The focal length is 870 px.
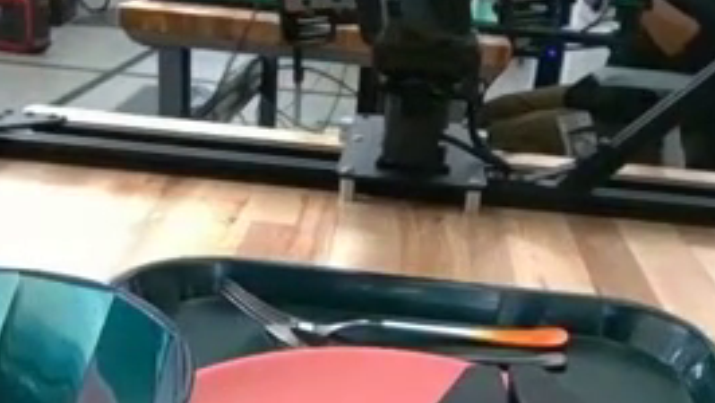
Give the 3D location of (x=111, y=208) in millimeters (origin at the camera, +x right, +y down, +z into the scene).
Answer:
(-188, 6, 692)

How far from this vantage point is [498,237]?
68.4cm

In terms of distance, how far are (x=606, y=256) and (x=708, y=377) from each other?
210 mm

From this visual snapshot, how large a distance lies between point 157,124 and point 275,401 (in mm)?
507

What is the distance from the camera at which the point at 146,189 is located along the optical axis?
74.0 centimetres

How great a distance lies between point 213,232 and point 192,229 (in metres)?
0.017

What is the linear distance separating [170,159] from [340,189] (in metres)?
0.151

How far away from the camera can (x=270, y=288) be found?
0.538 meters

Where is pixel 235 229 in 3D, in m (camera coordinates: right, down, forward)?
(-0.090, 0.022, 0.667)

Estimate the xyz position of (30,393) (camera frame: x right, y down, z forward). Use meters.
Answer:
(-0.069, 0.041, 0.190)

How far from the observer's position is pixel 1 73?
4706 mm

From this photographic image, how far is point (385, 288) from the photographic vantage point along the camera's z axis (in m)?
0.535

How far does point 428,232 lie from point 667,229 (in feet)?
0.711

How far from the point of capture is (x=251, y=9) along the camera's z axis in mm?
1879

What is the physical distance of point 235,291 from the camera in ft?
1.753

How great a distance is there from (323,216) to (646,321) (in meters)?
0.285

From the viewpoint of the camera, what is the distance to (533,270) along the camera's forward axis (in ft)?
2.064

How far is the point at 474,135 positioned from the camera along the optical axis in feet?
2.541
